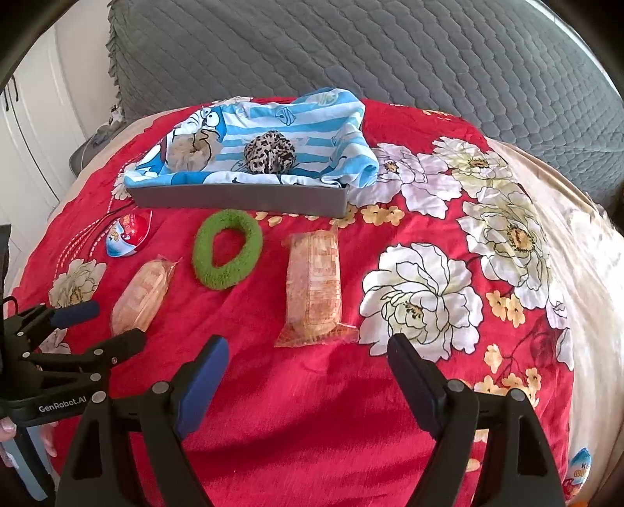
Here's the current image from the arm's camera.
<question>The leopard scrunchie @ (269, 152) or the beige scrunchie @ (191, 150), farther from camera?</question>
<answer>beige scrunchie</answer>
<question>Is the camera closer to the grey tray @ (242, 201) than to point (422, 321)?</question>
<answer>no</answer>
<question>Quick check: how far is the beige scrunchie @ (191, 150) from the leopard scrunchie @ (269, 152) in inches? Roughly is fine. Number only.</question>
<answer>6</answer>
<question>Report the depth value at point (474, 205). I need it in inches. Roughly is fine. Number only.</question>
<answer>9</answer>
<question>What is the range offset of point (205, 316) behind point (156, 404) in inches? Roughly is fine. Number only.</question>
<answer>5</answer>
<question>point (271, 192) or point (118, 214) nearer to camera</question>
<answer>point (271, 192)</answer>
<question>Checking: how far is point (165, 313) from my camera right now in inches? Roughly is fine. Number only.</question>
<answer>7</answer>
<question>If you measured straight from point (165, 313) to the grey tray @ (242, 201) with a ruler, what would you get in inches? Roughly is fine. Number only.</question>
<answer>5</answer>
